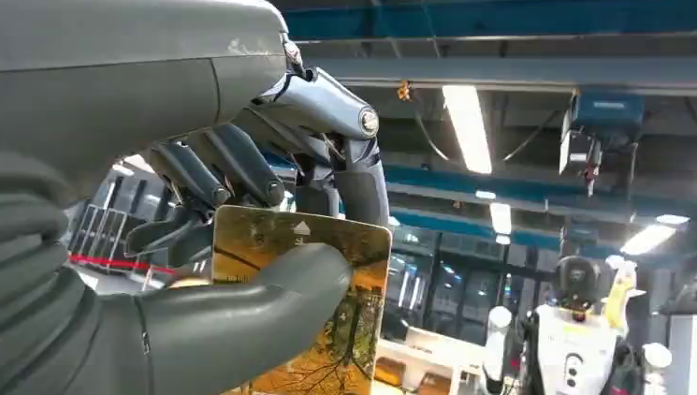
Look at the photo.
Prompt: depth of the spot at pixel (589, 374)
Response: 1.591 m

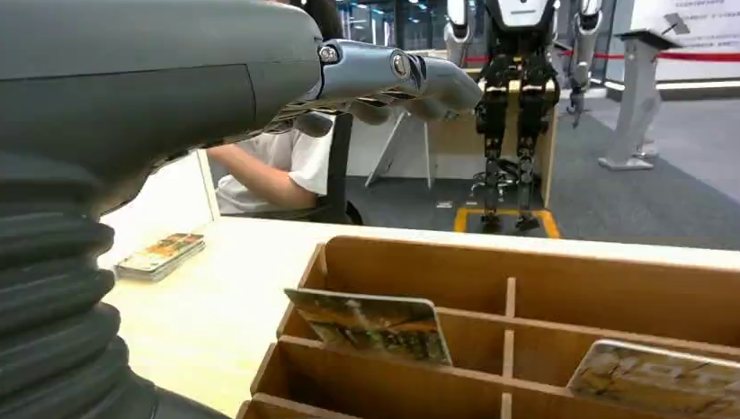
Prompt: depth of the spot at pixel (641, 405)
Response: 0.125 m

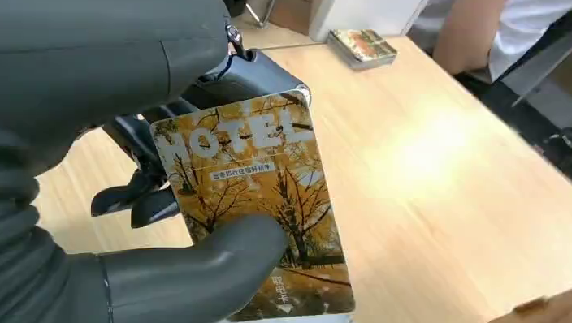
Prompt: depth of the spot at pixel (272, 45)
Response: 0.411 m

